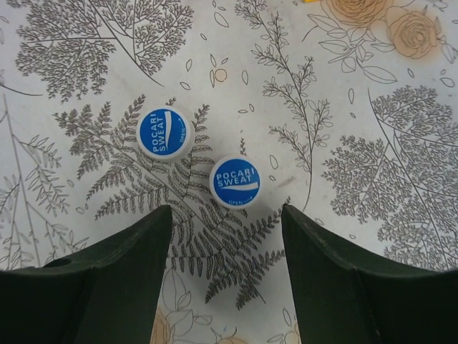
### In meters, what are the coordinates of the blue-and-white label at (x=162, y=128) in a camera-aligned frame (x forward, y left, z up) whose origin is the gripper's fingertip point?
(-0.002, 0.033, 0.043)

